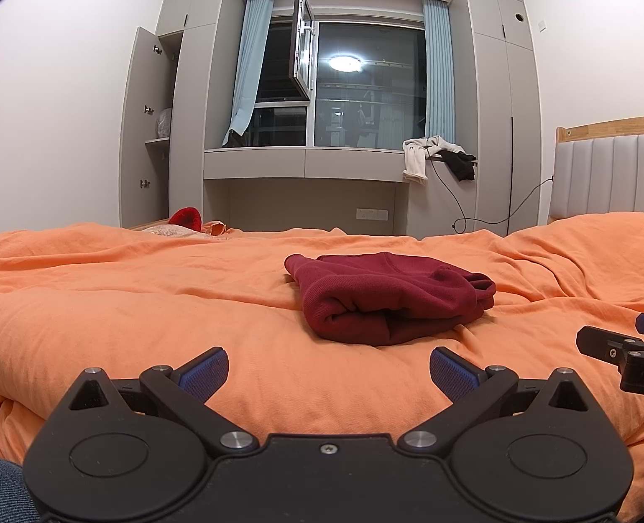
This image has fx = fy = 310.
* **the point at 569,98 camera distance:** 4.3 feet
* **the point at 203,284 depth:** 1.3 feet
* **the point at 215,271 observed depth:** 1.7 feet
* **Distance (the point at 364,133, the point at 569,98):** 5.6 feet
